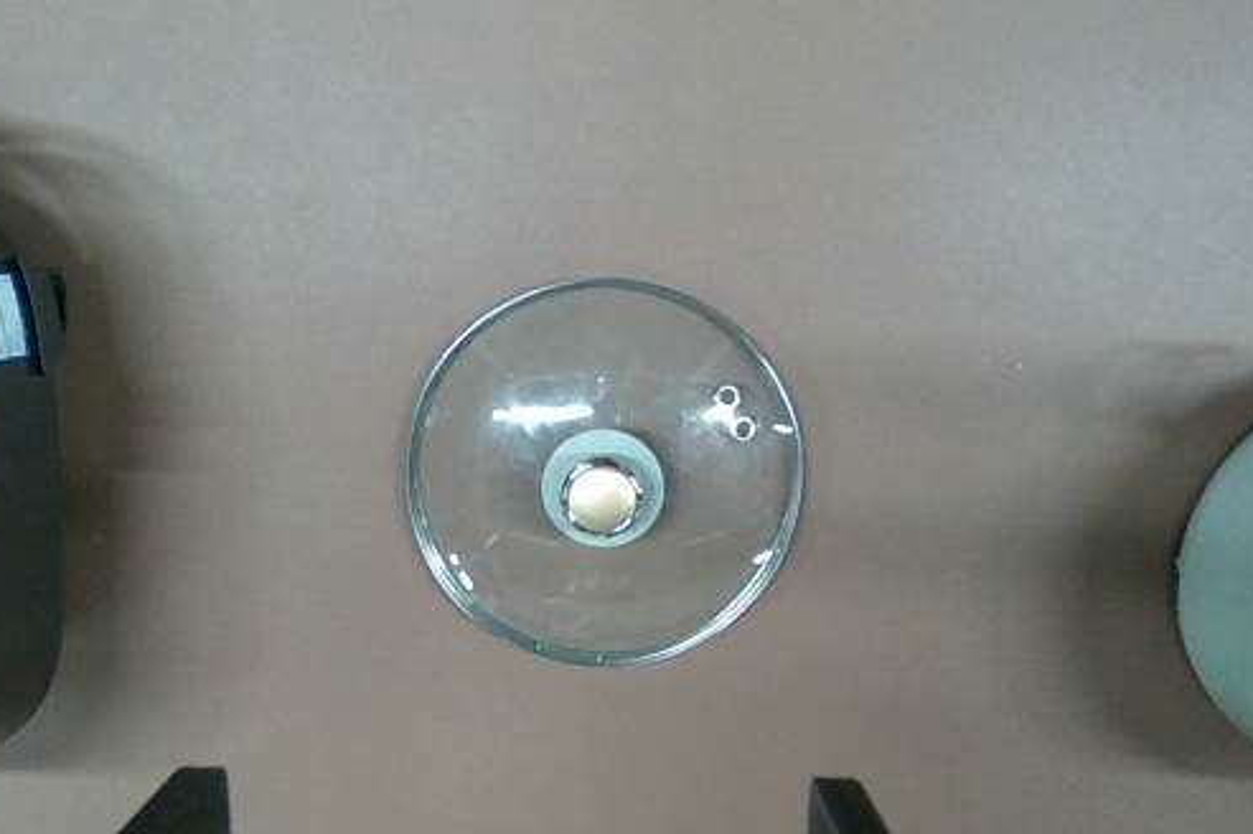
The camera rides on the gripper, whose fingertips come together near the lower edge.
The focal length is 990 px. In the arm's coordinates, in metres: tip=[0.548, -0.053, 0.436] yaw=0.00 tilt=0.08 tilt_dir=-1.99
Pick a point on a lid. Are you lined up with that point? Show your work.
Lid: pixel (608, 502)
Where the gripper would land: (588, 453)
Offset right in the picture ~ 0.012 m
Offset up in the picture ~ -0.024 m
Picture right, in the arm's axes = (cos(yaw), sin(yaw)) = (cos(0.00), sin(0.00)) = (1.000, 0.000)
Picture up, in the arm's axes = (-sin(yaw), cos(yaw)) = (0.000, 1.000)
Move = offset right * picture right + offset up * picture up = 0.012 * (1.000, 0.000) + (-0.024) * (0.000, 1.000) = (0.012, -0.024) m
New position = tip + move = (0.548, -0.053) + (0.012, -0.024) = (0.560, -0.077) m
Distance to move = sqrt(0.012**2 + (-0.024)**2) = 0.027 m
Lined up (within 0.02 m)? 0.027 >= 0.02, so no
